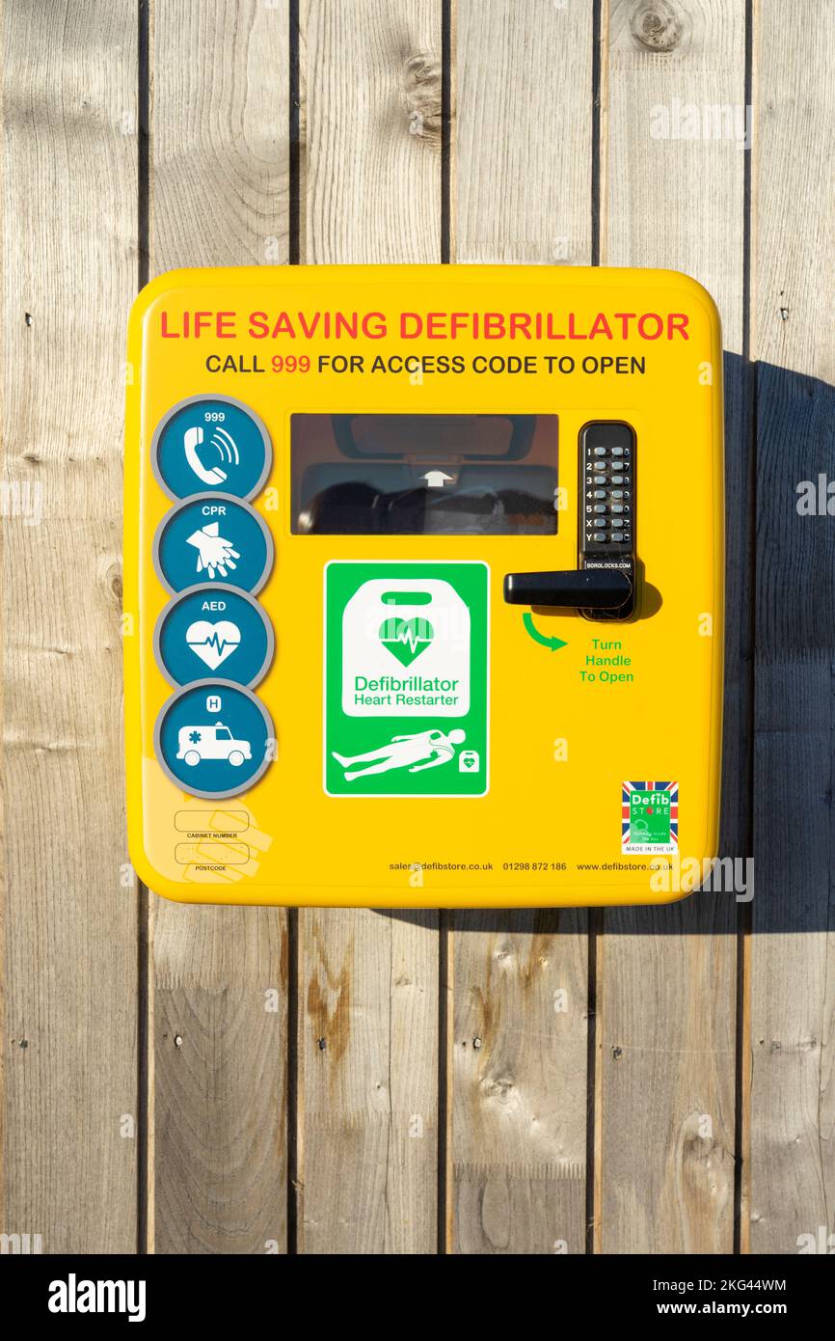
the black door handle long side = 8.9 cm.
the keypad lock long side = 13.5 cm.
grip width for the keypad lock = 3.9 cm.
